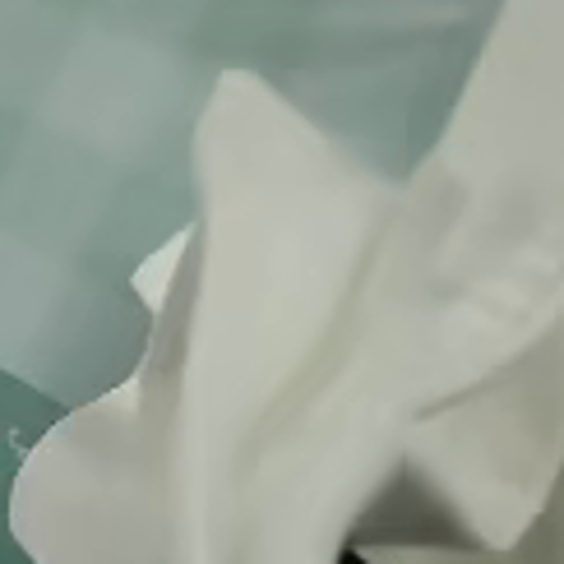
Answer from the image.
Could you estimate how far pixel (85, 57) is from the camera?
Its depth is about 36.4 centimetres.
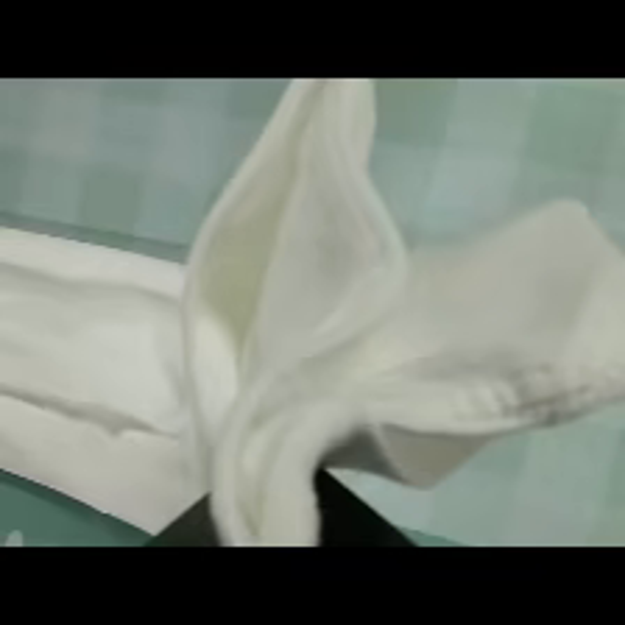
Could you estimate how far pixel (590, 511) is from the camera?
Its depth is about 33.3 centimetres.
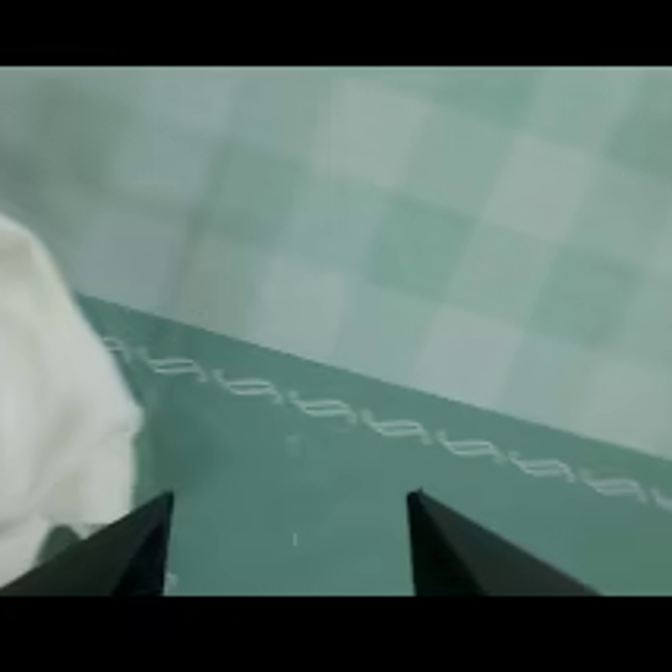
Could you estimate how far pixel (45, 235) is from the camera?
Its depth is about 31.5 centimetres.
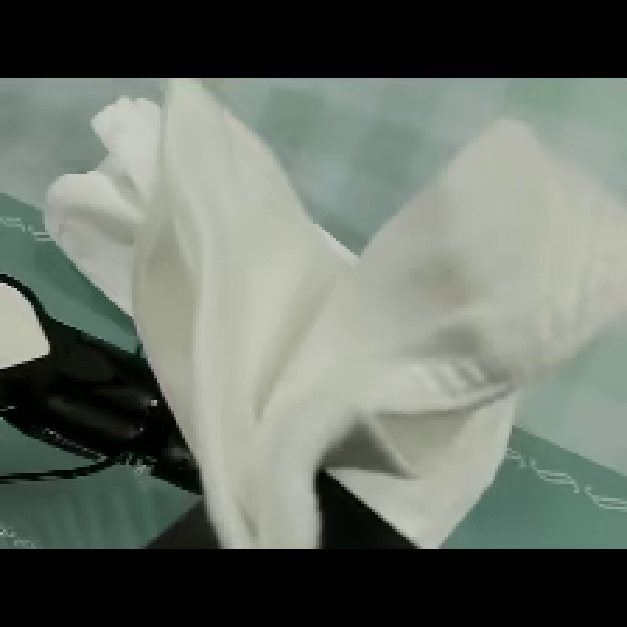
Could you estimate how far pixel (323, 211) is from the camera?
Its depth is about 46.0 centimetres.
